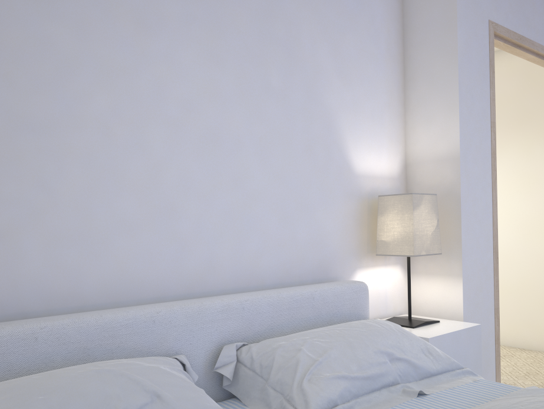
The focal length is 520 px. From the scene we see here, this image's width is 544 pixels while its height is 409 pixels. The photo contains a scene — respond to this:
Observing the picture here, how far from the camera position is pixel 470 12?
2.53 m

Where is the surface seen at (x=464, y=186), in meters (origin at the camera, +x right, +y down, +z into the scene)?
(0.90, -0.09, 2.44)

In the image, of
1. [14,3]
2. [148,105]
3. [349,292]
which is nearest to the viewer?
[14,3]

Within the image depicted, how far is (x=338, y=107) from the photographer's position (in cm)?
235

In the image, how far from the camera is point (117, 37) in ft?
5.59

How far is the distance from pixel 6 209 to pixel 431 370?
1432 millimetres

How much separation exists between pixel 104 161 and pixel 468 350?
1649mm

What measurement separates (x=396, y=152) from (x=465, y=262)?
0.63 m

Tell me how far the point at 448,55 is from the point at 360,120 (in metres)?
0.52

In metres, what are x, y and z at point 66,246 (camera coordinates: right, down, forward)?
(-0.61, 0.13, 1.56)

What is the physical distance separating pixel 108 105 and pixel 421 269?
5.48 feet

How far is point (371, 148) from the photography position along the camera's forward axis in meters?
2.48

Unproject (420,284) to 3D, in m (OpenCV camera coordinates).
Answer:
(0.74, 0.40, 2.57)

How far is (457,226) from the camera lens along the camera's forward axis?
2420 millimetres

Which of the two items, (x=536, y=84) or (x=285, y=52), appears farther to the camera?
(x=536, y=84)

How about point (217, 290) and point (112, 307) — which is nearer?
point (112, 307)

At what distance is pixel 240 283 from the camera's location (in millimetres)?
1959

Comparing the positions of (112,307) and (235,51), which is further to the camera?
(235,51)

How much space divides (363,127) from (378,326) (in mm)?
1011

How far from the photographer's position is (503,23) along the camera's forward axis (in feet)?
8.96

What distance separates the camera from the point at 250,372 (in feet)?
5.36

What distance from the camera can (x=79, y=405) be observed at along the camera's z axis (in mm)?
1097

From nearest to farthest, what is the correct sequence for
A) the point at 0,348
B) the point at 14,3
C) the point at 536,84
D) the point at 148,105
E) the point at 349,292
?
the point at 0,348
the point at 14,3
the point at 148,105
the point at 349,292
the point at 536,84
